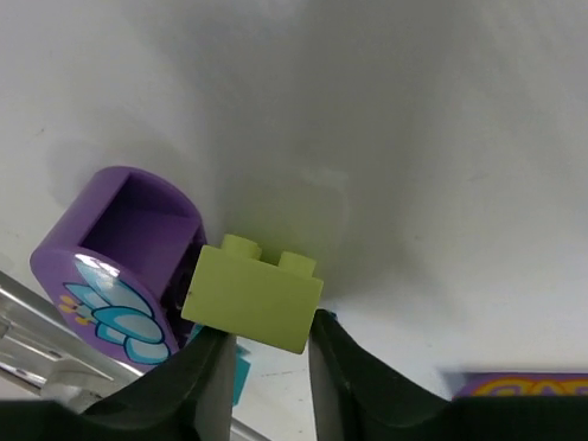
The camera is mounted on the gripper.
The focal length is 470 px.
- Please compute the straight-line distance between the lime green lego at pixel (x=254, y=292) and the round purple lego at pixel (x=117, y=256). Use centimetres. Answer in JSON.
- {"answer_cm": 3.6}
- Compute the real length of the lime green lego at pixel (x=254, y=292). Use centimetres. Answer in JSON.
- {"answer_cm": 3.3}
- Measured side to side, is the lime green lego at pixel (x=254, y=292) larger than 3.5 cm? Answer in JSON.
- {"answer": false}
- depth of the round purple lego at pixel (x=117, y=256)
Use centimetres. Answer in JSON.
- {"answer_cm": 11.8}
